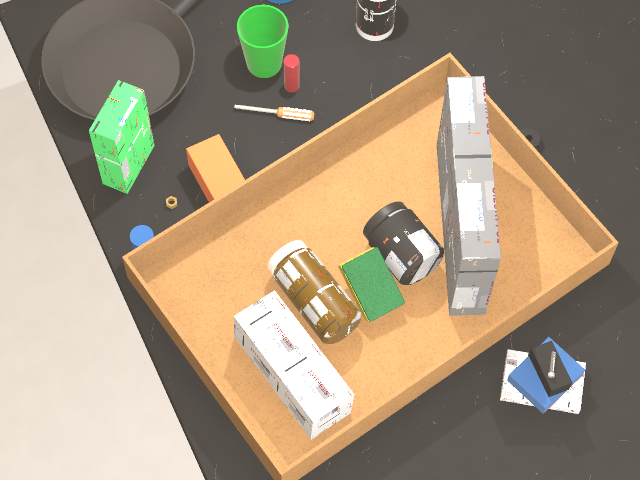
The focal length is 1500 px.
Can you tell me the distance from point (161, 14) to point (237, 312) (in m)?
0.52

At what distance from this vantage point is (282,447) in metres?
2.13

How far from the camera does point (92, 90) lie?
2.37m

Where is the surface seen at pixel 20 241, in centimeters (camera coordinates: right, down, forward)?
(-59.4, 0.3, 298.3)

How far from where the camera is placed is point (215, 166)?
2.26 meters

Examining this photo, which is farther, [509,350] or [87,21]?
[87,21]

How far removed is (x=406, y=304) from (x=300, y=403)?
0.25 metres

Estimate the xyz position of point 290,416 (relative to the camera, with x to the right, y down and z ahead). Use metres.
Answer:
(-0.042, 0.252, 2.145)

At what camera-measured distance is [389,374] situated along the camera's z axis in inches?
85.59

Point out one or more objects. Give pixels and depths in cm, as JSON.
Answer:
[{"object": "box", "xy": [467, 196], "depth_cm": 207.2}]

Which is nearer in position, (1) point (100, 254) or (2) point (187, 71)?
(2) point (187, 71)

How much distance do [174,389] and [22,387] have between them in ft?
2.54

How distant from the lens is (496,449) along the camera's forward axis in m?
2.13

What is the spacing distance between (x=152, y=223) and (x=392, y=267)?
376 millimetres

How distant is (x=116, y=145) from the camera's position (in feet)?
7.10

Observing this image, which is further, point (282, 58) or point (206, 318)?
point (282, 58)

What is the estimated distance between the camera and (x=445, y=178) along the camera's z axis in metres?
2.22

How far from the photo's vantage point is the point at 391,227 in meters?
2.19
